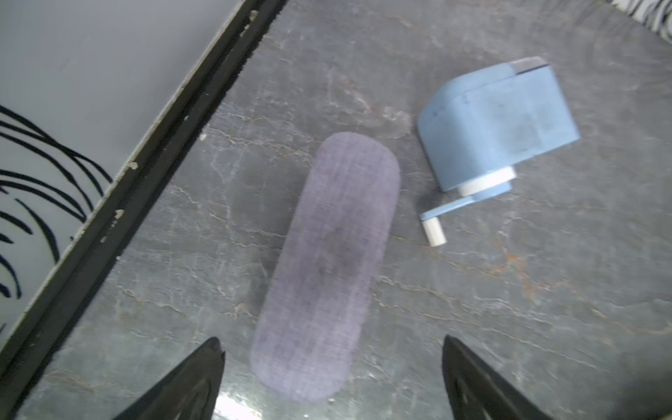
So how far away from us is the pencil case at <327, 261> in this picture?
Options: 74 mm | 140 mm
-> 140 mm
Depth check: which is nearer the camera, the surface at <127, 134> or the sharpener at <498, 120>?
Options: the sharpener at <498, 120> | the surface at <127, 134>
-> the sharpener at <498, 120>
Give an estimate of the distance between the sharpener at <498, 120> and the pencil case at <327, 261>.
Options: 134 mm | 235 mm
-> 134 mm
